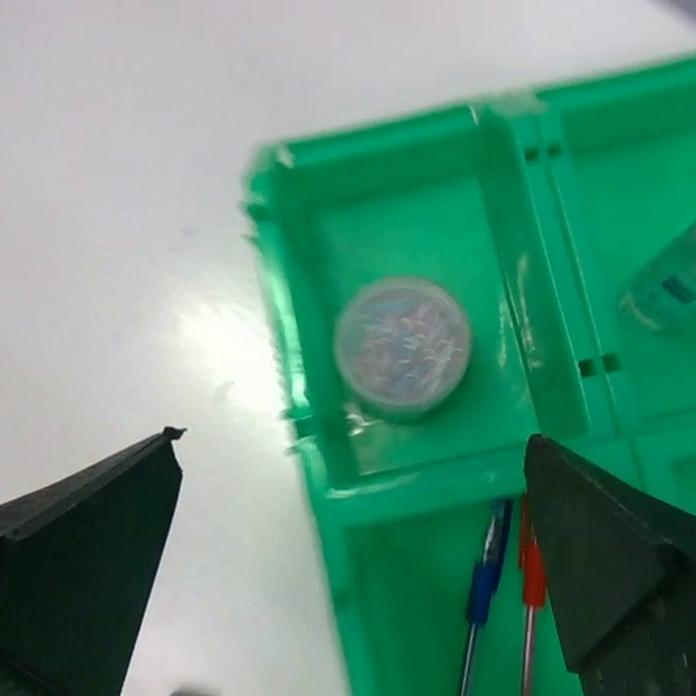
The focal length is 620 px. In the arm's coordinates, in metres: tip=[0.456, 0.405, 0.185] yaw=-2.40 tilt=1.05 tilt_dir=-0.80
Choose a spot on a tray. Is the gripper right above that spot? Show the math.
Tray: at (282, 313)
Spot straight below the gripper: (381, 467)
Error right in the picture ≈ -0.035 m
Error up in the picture ≈ 0.057 m
Picture right, in the arm's axes = (cos(yaw), sin(yaw)) = (cos(-2.40), sin(-2.40)) = (-0.737, -0.675)
Picture up, in the arm's axes = (-sin(yaw), cos(yaw)) = (0.675, -0.737)
Move = error right × picture right + error up × picture up = -0.035 × (-0.737, -0.675) + 0.057 × (0.675, -0.737) = (0.064, -0.018) m
Target = tip + move = (0.456, 0.405) + (0.064, -0.018) = (0.520, 0.387) m
Distance to move = √(0.064² + (-0.018)²) = 0.066 m
Lined up (within 0.02 m)? 0.066 ≥ 0.02, so no
